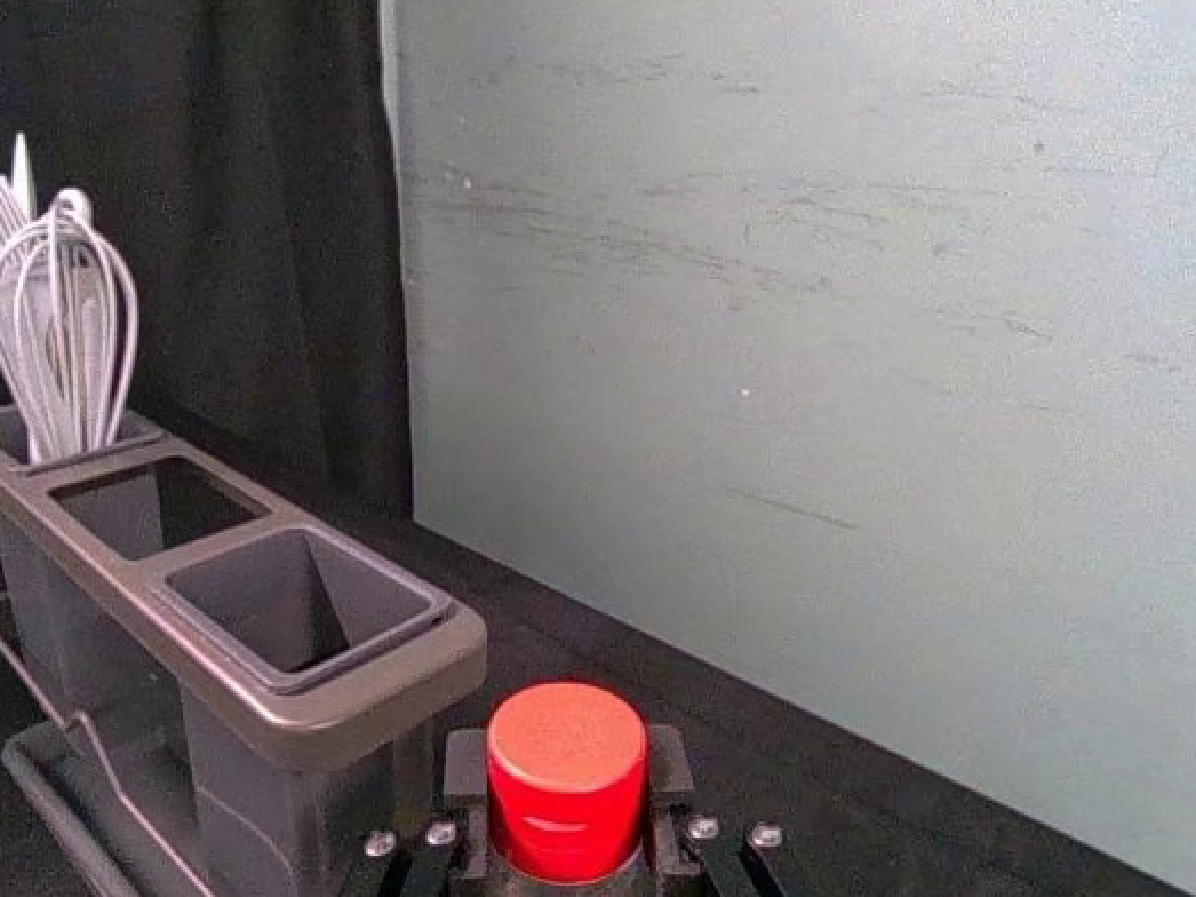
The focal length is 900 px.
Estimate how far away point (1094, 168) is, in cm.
55.0
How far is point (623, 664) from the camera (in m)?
0.468
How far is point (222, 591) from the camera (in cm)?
24.5
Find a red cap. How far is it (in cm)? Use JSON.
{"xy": [565, 742], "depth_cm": 14.4}
